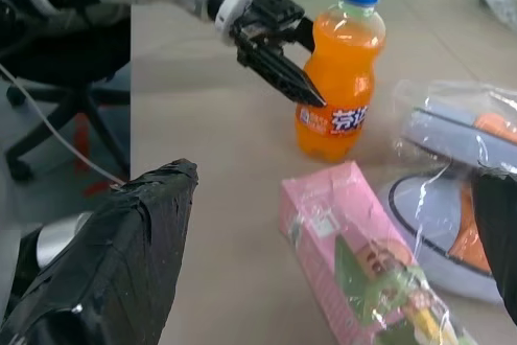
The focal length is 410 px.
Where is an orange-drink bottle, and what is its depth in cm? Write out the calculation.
Location: (349, 31)
Opposite edges: (310, 58), (373, 72)
Apparent span = sqrt((373 - 310)^2 + (72 - 58)^2) = 65 px
Real span: about 5.0 cm
Depth = focal length * real span / apparent span = 410 * 5.0 / 65 = 31.5 cm
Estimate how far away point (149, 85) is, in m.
0.42
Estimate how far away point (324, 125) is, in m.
0.34
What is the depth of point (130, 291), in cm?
6.4
